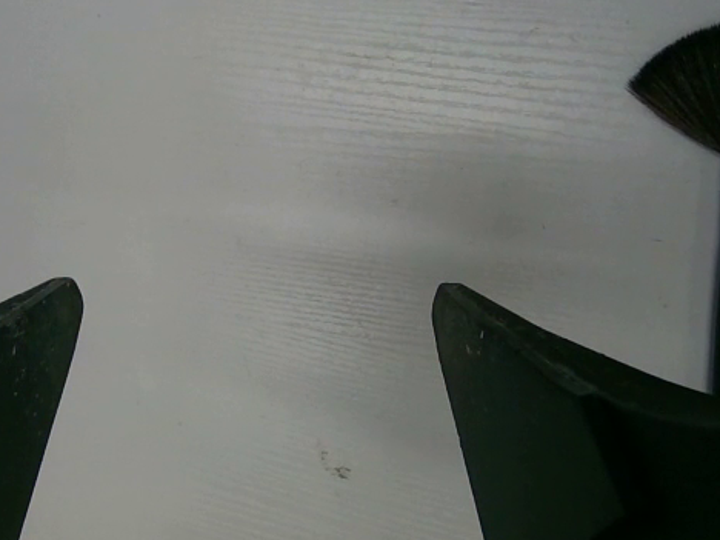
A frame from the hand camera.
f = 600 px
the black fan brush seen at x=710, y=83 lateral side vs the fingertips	Right
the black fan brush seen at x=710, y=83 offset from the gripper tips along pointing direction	9.4 cm
